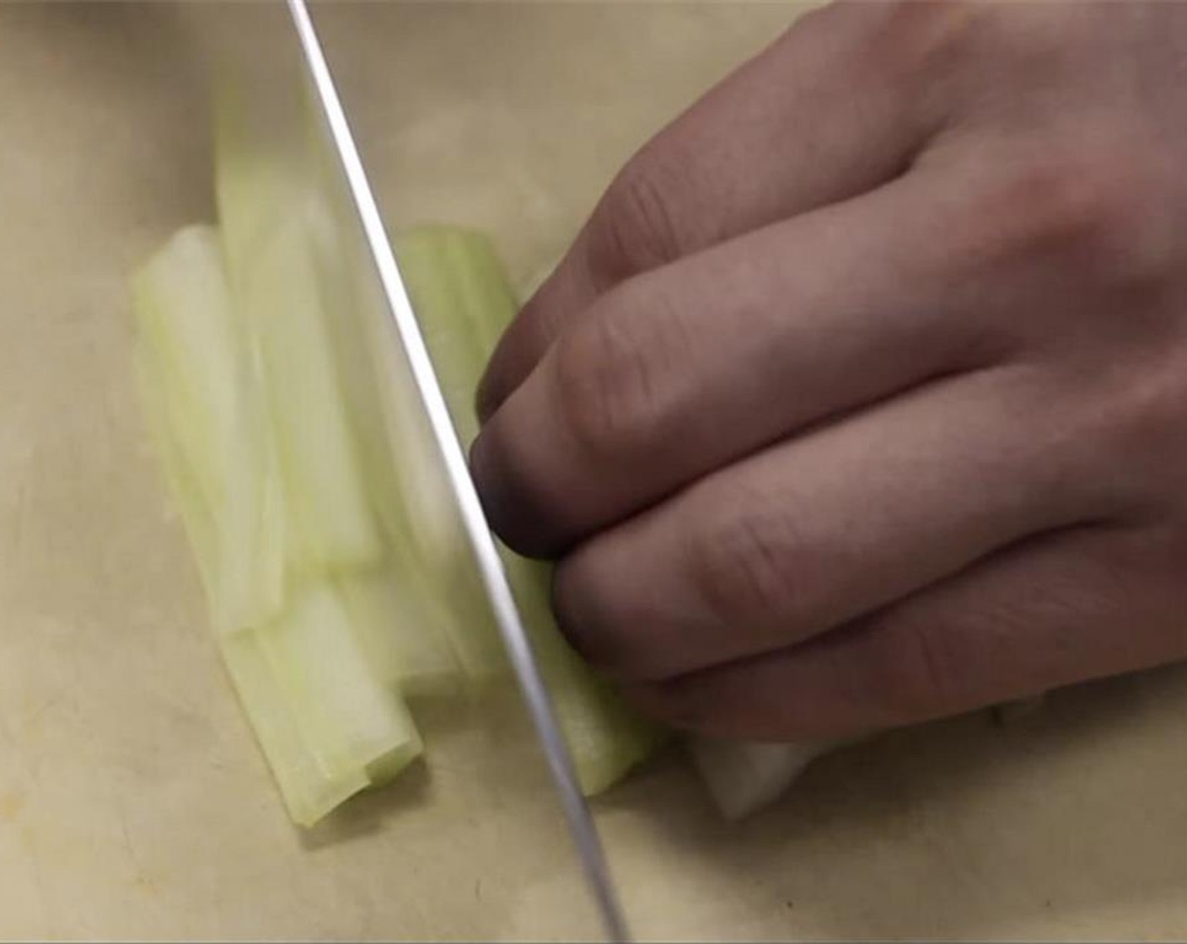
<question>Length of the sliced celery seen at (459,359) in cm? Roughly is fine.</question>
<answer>6 centimeters</answer>
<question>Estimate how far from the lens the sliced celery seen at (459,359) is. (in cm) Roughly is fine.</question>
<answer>29 centimeters</answer>
